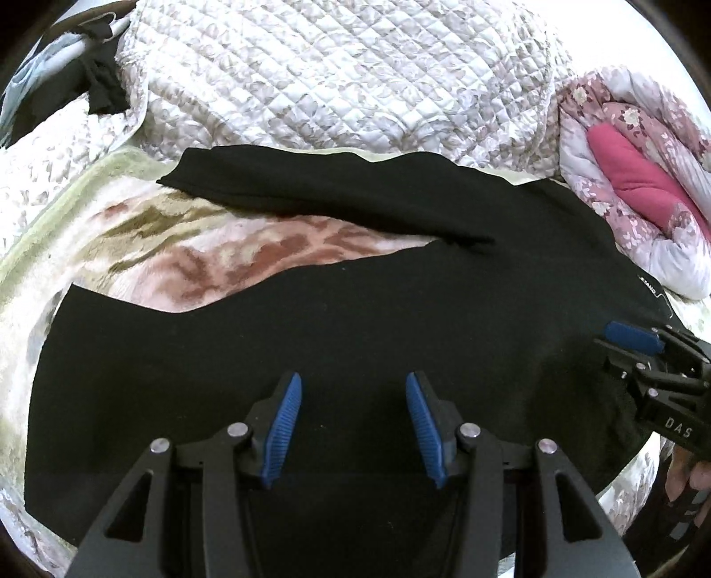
What is the distance between the camera and the surface at [460, 232]?
A: 0.978 m
B: 0.457 m
C: 2.094 m
D: 0.214 m
Answer: D
How far away does the surface at [162, 267] sit from the point where this was shot?
A: 0.174 m
B: 0.046 m
C: 0.024 m
D: 0.090 m
Answer: A
Estimate how far from the lens the surface at [157, 402] is.
A: 0.511 m
B: 0.238 m
C: 0.111 m
Answer: C
Estimate the distance that separates the surface at [162, 267] and the surface at [241, 233].
A: 0.164 m
B: 0.082 m
Answer: B
I'd like the distance from the camera to the surface at [267, 343].
A: 0.064 m
B: 0.310 m
C: 0.141 m
D: 0.029 m
Answer: C
depth from camera for the surface at [548, 389]
A: 0.287 m
B: 0.621 m
C: 0.133 m
D: 0.062 m
Answer: C
Tell me whether the surface at [241, 233] is closer to the camera than the surface at [493, 344].
A: Yes
B: No
Answer: B
Calculate the distance from the surface at [460, 232] to the surface at [157, 402].
A: 0.399 m
B: 0.248 m
C: 0.155 m
Answer: B
